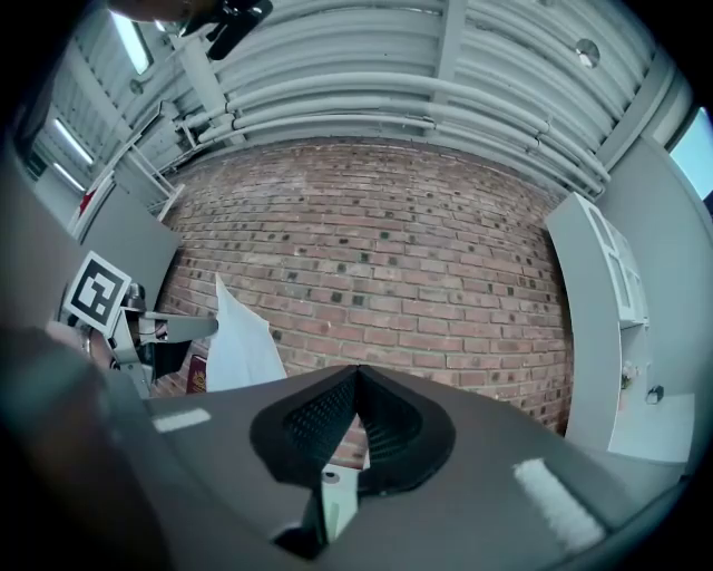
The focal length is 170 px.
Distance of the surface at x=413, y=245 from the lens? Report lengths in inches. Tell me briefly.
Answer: The surface at x=413, y=245 sits about 26.0 inches away.
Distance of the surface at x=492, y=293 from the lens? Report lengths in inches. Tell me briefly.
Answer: The surface at x=492, y=293 sits about 22.7 inches away.
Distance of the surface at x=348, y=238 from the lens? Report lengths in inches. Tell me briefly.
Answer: The surface at x=348, y=238 sits about 27.1 inches away.
